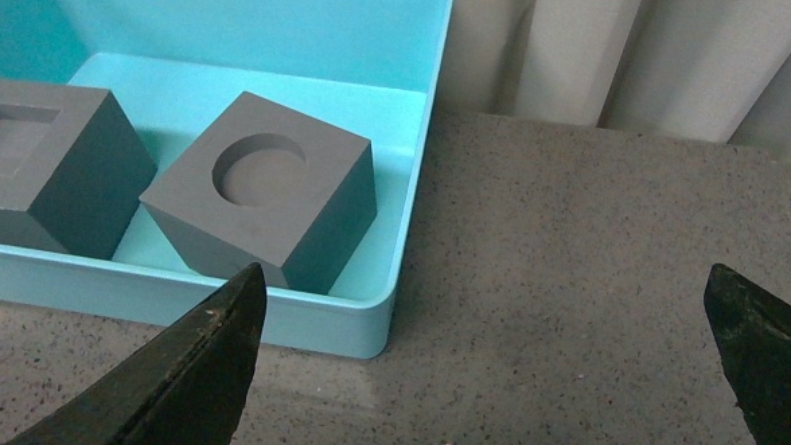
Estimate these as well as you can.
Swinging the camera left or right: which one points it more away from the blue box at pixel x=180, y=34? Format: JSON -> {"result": "right"}
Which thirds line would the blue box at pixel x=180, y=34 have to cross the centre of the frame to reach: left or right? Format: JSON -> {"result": "right"}
